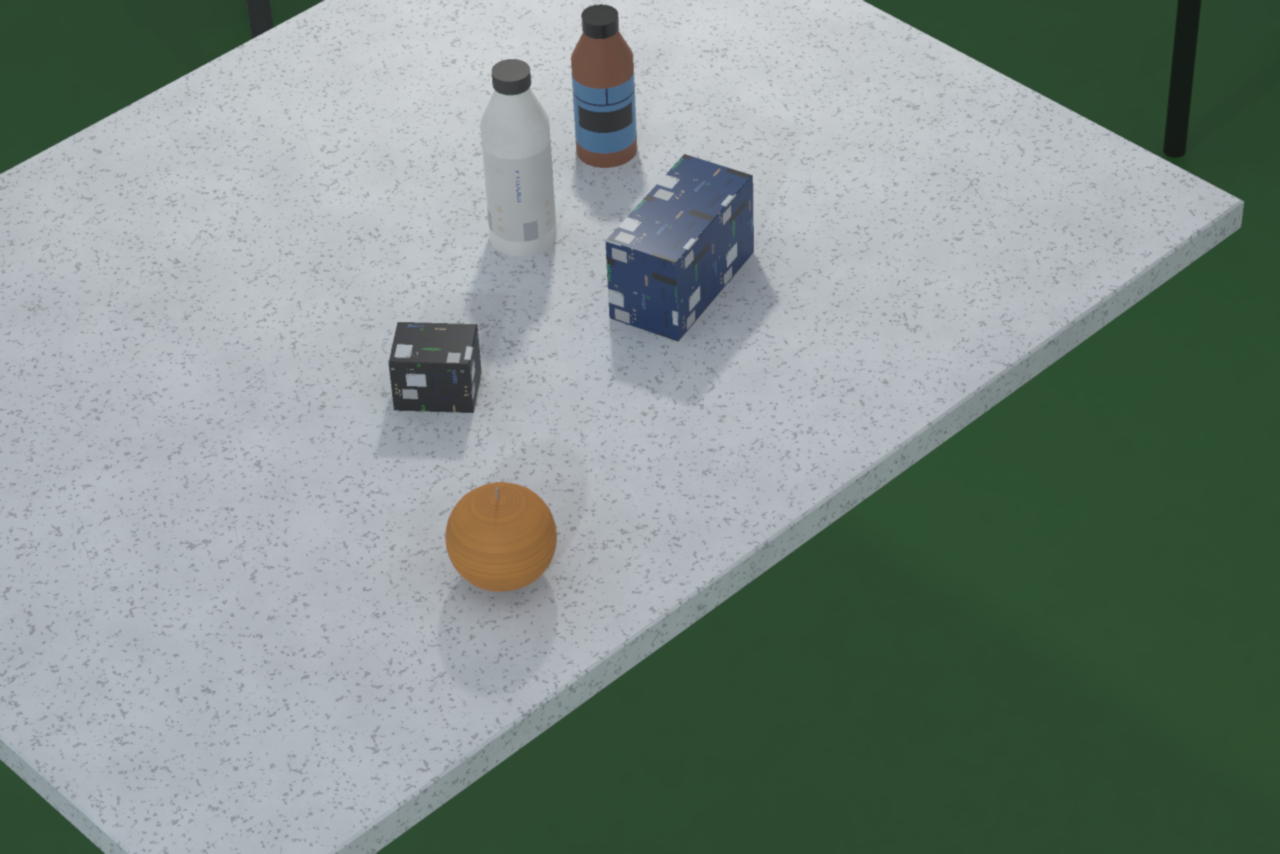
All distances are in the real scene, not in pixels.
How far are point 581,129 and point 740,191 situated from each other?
0.196 metres

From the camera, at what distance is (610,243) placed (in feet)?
7.670

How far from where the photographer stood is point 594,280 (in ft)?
7.961

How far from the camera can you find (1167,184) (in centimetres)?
249.3

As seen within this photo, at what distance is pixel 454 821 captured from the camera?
3072 mm

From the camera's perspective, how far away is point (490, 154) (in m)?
2.394

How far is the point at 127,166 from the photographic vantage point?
2.558m

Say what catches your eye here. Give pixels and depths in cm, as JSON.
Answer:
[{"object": "box", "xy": [680, 247], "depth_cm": 232.9}]

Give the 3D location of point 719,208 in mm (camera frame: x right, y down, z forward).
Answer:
(61, -167, 2363)

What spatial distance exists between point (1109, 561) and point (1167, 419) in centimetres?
24.3

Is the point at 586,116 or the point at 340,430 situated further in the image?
the point at 586,116

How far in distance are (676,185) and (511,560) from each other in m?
0.398

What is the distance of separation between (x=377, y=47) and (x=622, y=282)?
44.0 centimetres

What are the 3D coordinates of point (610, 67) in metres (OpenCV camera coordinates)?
(-0.024, -0.288, 2.472)

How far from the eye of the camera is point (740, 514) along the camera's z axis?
2.223 m

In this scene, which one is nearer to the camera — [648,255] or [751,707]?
[648,255]

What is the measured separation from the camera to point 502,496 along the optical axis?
2140mm

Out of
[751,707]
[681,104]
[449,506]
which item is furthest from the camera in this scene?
[751,707]
